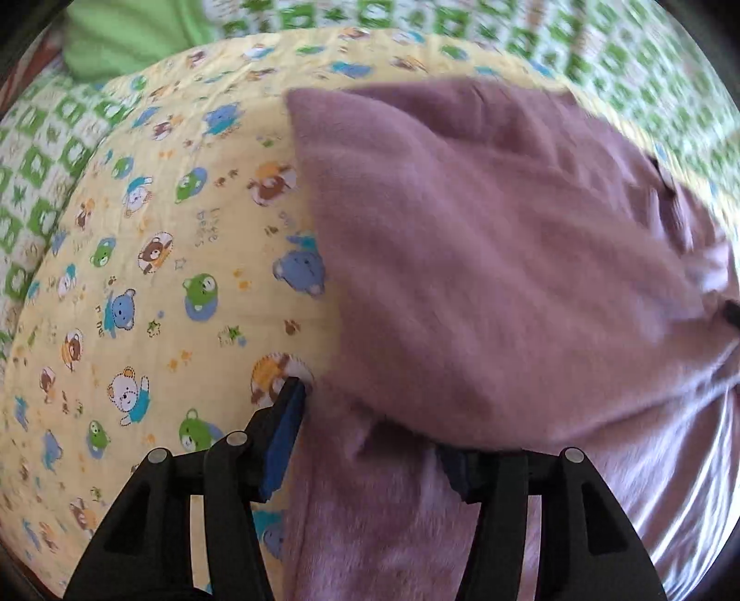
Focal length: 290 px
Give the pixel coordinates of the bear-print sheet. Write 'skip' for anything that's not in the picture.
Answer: 138,277
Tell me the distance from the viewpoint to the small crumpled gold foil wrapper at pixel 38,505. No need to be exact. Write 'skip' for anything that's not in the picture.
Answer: skip
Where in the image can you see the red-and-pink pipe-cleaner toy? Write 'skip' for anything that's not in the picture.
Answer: skip
